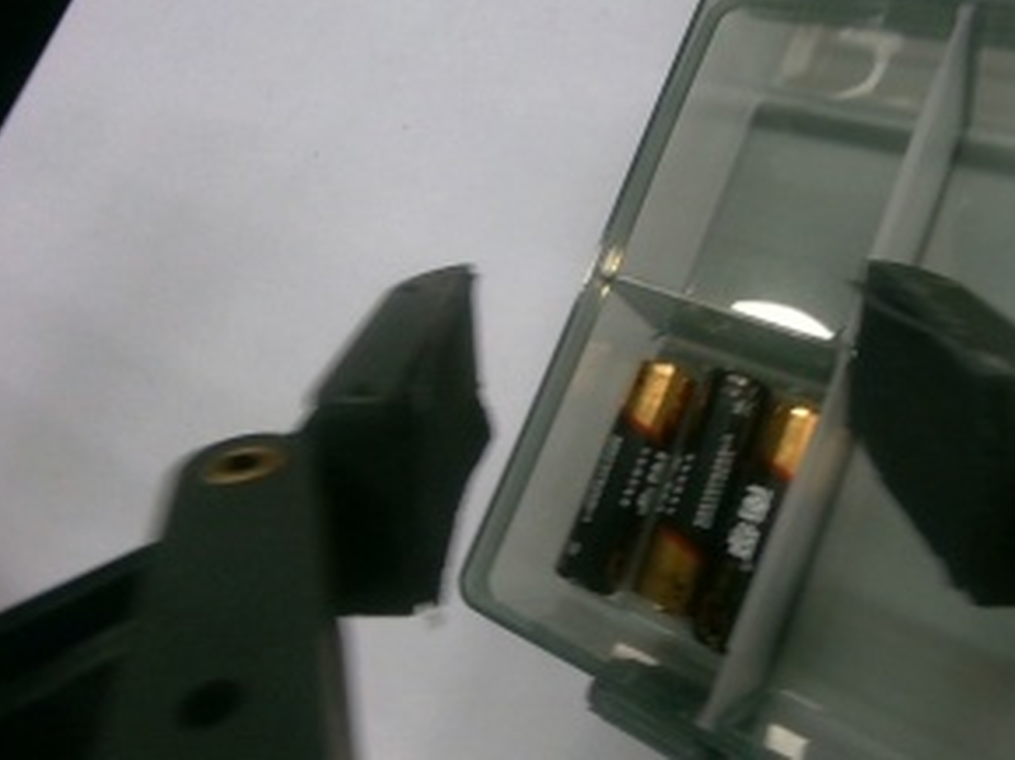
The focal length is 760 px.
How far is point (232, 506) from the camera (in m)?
0.065
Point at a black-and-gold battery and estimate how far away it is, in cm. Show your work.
Pixel: (754, 502)
Opposite edges: (698, 638), (798, 399)
Size in the image = sqrt((798 - 698)^2 + (638 - 399)^2) = 259 px
Actual size ≈ 5.0 cm
Depth = focal length * actual size / size in the image = 760 * 5.0 / 259 = 14.7 cm
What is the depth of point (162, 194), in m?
0.263
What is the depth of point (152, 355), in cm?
24.2
